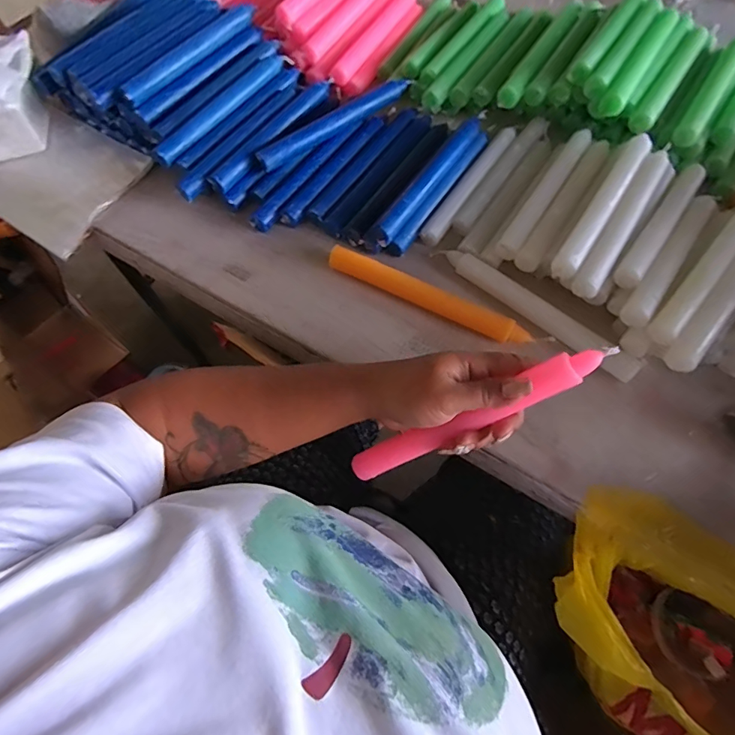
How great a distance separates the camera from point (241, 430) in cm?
35.0

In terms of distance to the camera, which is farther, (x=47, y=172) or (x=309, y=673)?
(x=47, y=172)

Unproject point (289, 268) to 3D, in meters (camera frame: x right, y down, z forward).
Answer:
(-0.081, -0.104, 0.478)

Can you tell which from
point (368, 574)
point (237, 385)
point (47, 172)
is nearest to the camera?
point (368, 574)

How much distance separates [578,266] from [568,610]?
0.296 metres

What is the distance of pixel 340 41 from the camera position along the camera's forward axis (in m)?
0.586

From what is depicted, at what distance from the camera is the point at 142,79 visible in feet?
1.653

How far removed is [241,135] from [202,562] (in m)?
0.463

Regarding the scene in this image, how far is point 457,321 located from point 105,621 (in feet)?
1.144

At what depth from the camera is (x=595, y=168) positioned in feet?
1.573

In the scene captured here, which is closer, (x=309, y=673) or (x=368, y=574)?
(x=309, y=673)

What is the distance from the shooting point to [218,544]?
0.776ft

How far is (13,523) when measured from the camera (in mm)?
222

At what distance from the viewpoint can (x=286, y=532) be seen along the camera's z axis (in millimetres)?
259

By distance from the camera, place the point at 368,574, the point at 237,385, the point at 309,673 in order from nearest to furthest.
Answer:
the point at 309,673 → the point at 368,574 → the point at 237,385

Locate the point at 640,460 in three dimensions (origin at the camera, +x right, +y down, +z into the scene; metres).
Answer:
(0.234, 0.080, 0.393)

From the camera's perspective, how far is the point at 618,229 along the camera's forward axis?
1.382ft

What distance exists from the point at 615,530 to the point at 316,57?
2.023 feet

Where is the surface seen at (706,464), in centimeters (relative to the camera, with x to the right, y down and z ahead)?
(28.4, 8.1, 38.2)

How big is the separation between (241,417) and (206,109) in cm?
38.0

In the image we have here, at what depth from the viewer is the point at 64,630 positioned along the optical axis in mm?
182

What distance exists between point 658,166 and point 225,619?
21.11 inches
